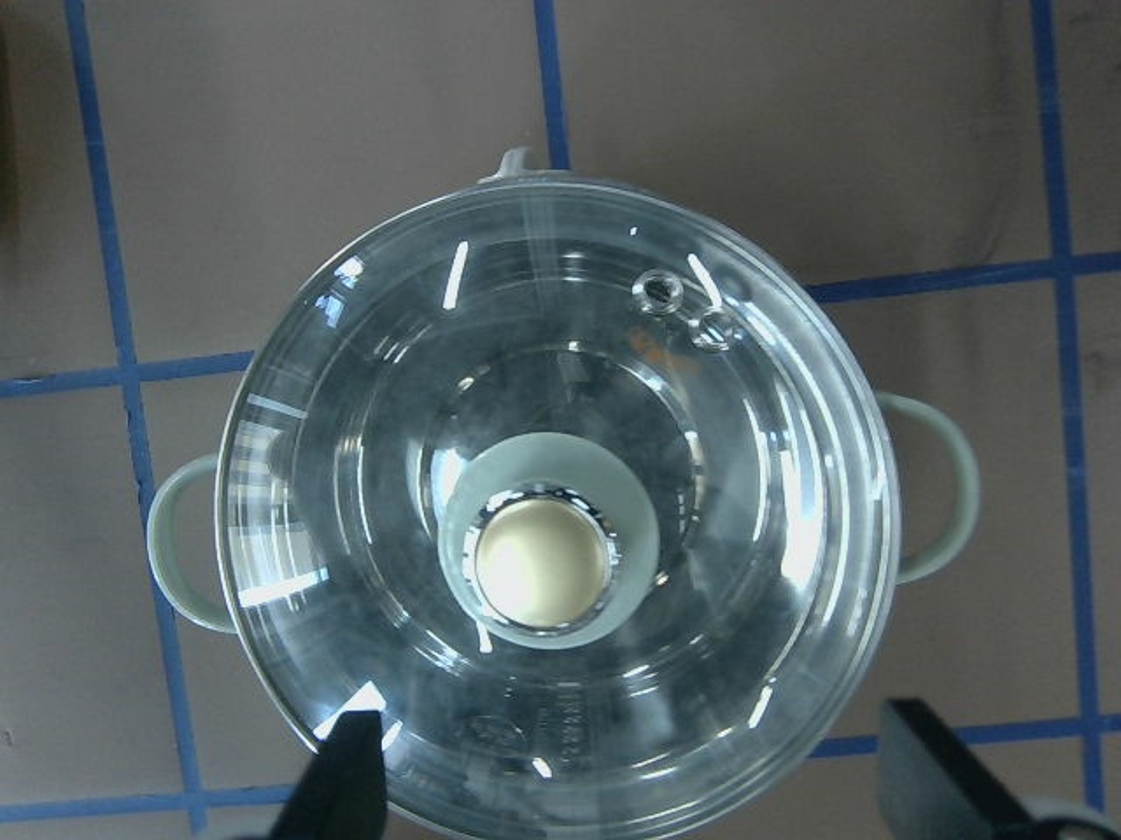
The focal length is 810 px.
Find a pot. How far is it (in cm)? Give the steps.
Location: (554, 464)
Endpoints: (285, 314), (834, 718)
Size in pixels = √((834 − 285)² + (718 − 314)²) = 682 px
Physical size ≈ 23.6 cm
Depth = focal length × physical size / size in pixels = 810 × 23.6 / 682 = 28.0 cm
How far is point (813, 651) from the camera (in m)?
0.281
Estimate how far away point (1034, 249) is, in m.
0.412
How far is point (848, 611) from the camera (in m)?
0.276
